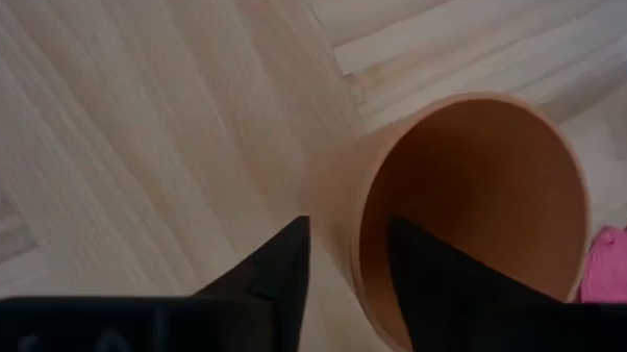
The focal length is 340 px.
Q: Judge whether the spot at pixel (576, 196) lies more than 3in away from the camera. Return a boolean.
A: True
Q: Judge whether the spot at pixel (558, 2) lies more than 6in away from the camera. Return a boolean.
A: True
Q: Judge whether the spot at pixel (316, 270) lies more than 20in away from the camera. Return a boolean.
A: False
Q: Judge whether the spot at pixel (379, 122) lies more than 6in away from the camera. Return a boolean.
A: True
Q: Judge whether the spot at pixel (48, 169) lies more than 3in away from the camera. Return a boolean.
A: True
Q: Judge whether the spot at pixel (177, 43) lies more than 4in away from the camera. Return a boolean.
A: True
